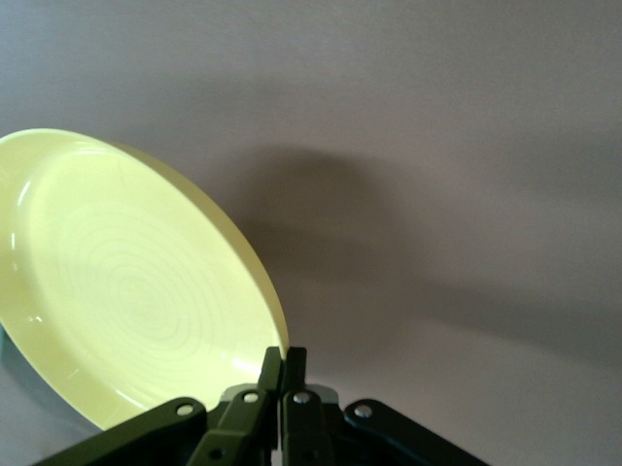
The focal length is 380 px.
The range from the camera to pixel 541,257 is 0.211 m.
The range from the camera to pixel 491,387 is 0.252 m.
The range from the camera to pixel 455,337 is 0.248 m.
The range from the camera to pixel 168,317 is 0.190 m.
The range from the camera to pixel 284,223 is 0.263 m.
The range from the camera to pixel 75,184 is 0.171 m.
